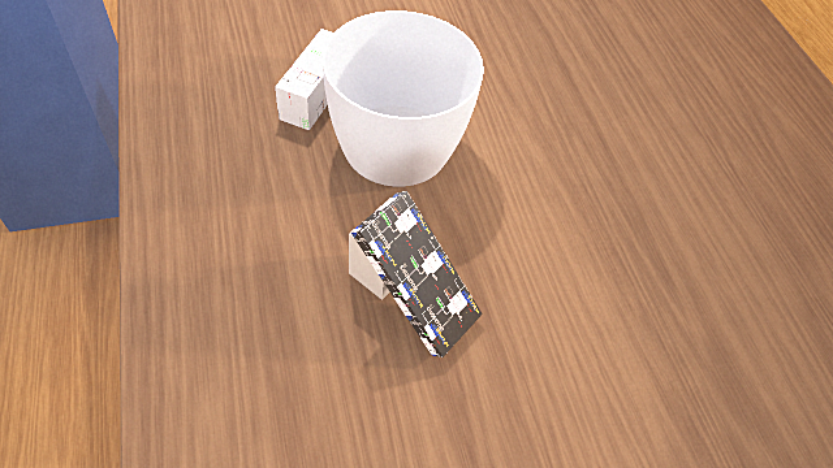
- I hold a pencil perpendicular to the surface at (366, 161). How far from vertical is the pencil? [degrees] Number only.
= 77
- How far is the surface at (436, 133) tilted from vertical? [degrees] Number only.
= 4
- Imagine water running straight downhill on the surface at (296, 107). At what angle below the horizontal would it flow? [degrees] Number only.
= 90
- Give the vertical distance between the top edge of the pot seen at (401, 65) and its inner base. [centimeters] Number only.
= 14.1
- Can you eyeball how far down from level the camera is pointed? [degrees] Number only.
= 54
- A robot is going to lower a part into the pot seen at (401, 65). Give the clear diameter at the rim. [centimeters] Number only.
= 18.5
